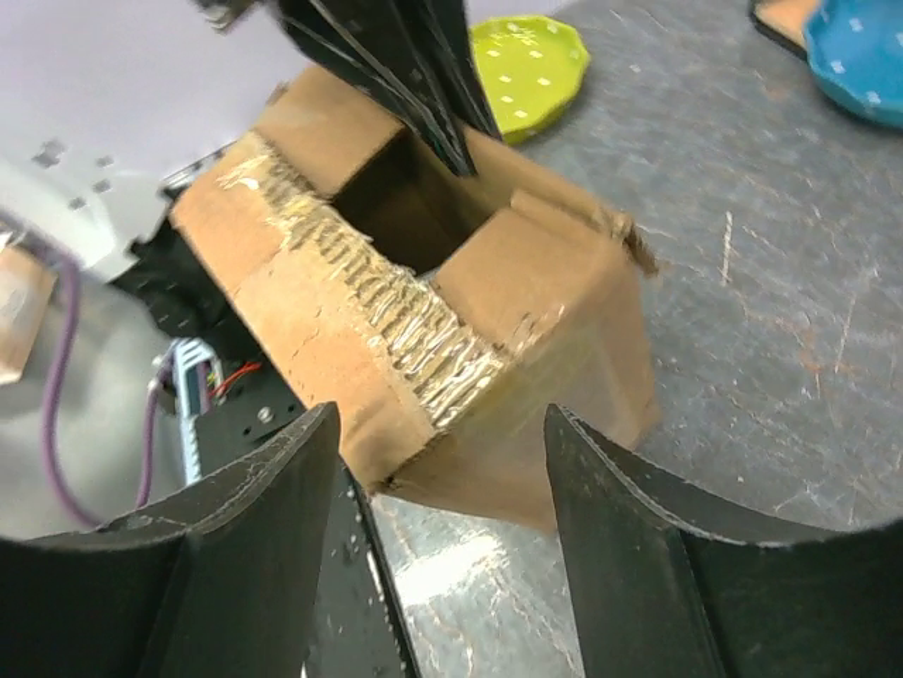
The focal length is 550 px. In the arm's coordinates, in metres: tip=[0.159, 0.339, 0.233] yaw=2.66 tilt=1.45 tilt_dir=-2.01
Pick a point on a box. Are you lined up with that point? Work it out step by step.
Box: at (443, 370)
Where the gripper would land if lowered vertically: (449, 428)
Error right in the image ≈ 0.000 m
Error up in the image ≈ 0.016 m
Image right, in the arm's axes = (cos(yaw), sin(yaw)) = (cos(2.66), sin(2.66)) = (-0.886, 0.463)
Image up, in the arm's axes = (-sin(yaw), cos(yaw)) = (-0.463, -0.886)
Move = error right × image right + error up × image up = 0.000 × (-0.886, 0.463) + 0.016 × (-0.463, -0.886) = (-0.007, -0.014) m
New position = tip + move = (0.159, 0.339) + (-0.007, -0.014) = (0.152, 0.325) m
Distance to move = √((-0.007)² + (-0.014)²) = 0.016 m
Lined up (within 0.02 m)? 0.016 < 0.02, so yes
